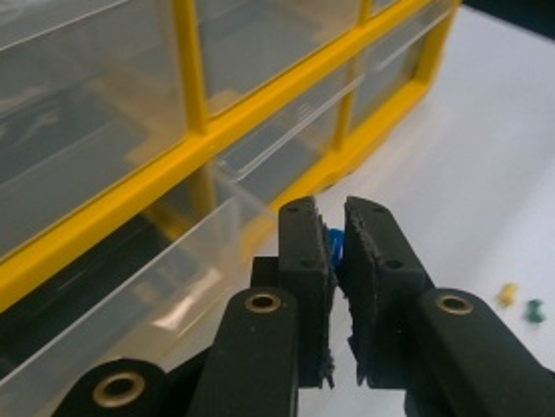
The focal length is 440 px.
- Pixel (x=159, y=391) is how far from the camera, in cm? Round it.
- It's about 6 cm away.
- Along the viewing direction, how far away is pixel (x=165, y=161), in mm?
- Approximately 169 mm.
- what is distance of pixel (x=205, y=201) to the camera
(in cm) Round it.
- It's roughly 20 cm from the lens.
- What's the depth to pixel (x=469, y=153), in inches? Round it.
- 14 in from the camera.
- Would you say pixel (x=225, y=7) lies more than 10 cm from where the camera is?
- Yes
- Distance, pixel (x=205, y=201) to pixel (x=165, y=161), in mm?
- Around 38 mm, point to point.
